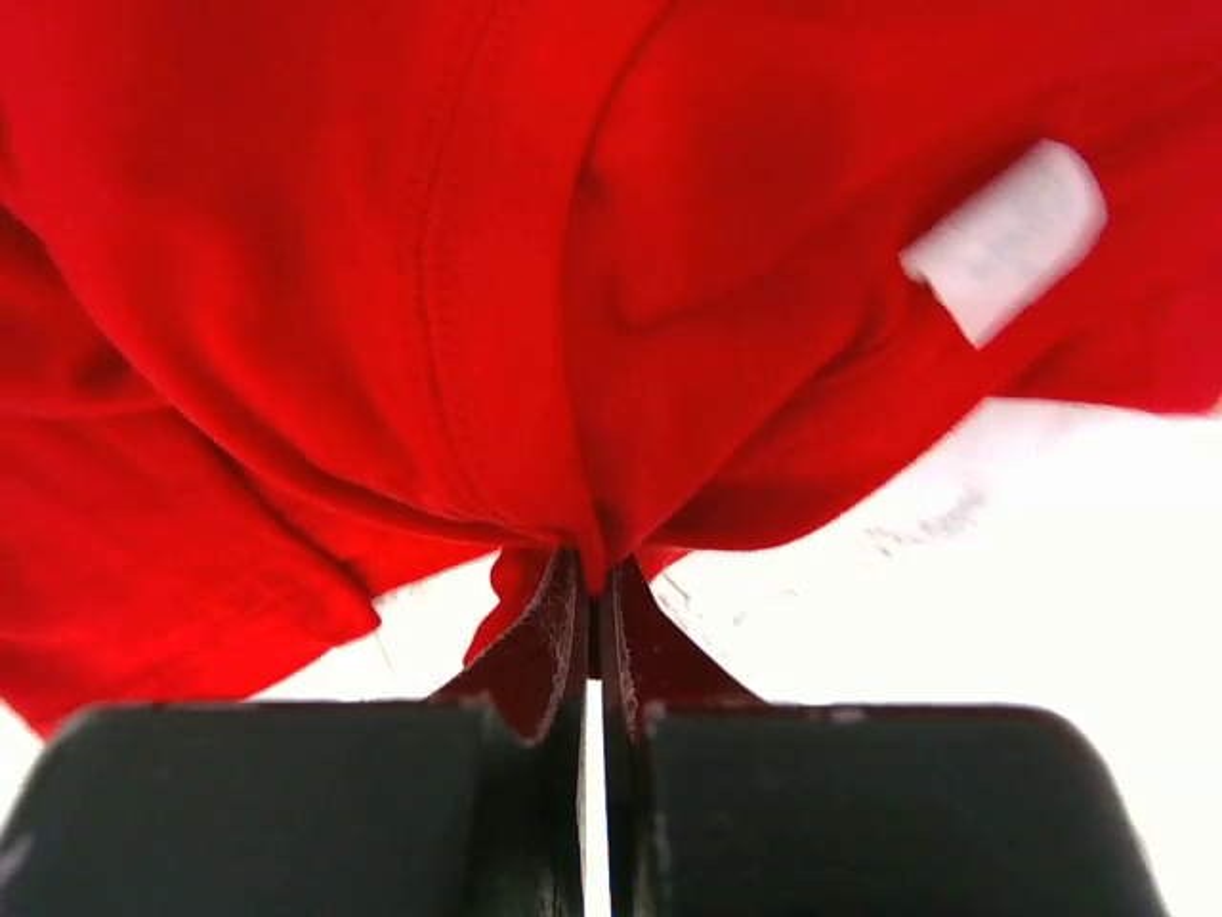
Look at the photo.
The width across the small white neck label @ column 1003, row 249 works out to 2.0 cm.
